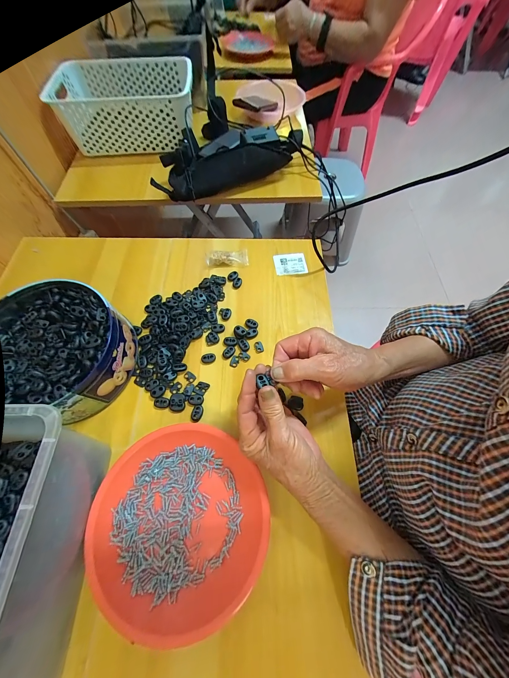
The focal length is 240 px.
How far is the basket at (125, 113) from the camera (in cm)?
64.0
